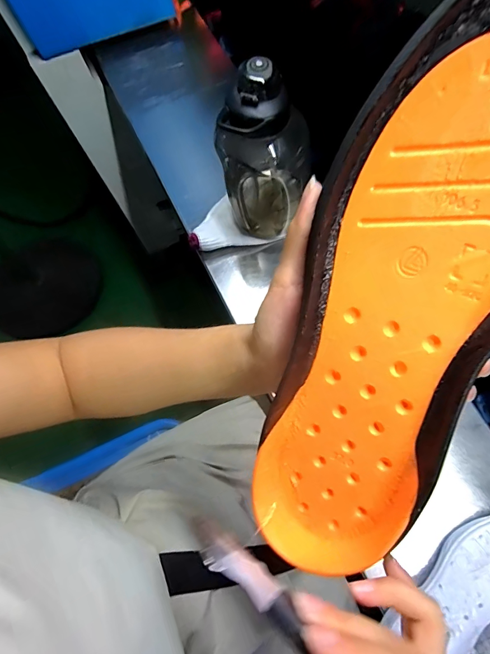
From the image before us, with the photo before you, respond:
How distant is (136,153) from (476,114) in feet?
3.544

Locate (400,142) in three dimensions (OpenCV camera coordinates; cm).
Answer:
(7.2, -8.1, 17.1)

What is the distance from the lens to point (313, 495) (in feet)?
0.737

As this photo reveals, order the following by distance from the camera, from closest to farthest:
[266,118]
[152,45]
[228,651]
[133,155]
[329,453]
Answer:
[329,453], [228,651], [266,118], [152,45], [133,155]

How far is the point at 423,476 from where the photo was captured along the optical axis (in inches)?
7.04

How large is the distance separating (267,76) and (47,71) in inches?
25.44

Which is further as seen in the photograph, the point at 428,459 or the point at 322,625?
the point at 428,459

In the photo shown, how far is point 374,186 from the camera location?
180 mm

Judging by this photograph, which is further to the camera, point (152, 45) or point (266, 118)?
point (152, 45)

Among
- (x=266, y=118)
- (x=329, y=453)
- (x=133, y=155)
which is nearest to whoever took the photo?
(x=329, y=453)

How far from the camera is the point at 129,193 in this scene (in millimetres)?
1190

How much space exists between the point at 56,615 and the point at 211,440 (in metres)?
0.327

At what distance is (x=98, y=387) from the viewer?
0.305 metres

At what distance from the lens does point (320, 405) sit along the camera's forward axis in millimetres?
210

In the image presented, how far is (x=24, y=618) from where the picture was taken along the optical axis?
169 mm

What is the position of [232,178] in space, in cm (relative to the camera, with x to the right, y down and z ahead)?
(-0.9, -19.1, 53.5)

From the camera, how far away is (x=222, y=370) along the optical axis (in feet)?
0.845

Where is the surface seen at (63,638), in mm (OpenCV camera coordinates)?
(-81, 143, 173)

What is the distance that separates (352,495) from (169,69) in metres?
0.903

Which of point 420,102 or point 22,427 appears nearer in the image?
point 420,102

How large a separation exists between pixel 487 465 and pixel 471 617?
0.172 meters

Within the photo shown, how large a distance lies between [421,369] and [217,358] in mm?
130

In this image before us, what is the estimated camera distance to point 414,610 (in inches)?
6.45
